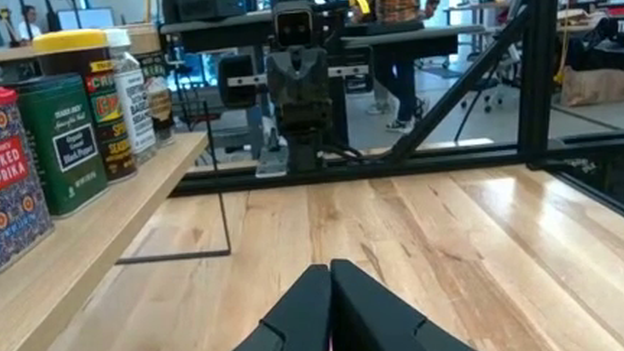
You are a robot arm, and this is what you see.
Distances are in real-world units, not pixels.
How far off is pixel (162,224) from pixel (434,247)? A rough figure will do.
0.36 metres.
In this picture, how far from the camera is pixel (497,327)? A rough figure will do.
0.36 metres.
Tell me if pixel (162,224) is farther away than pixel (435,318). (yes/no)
Yes.
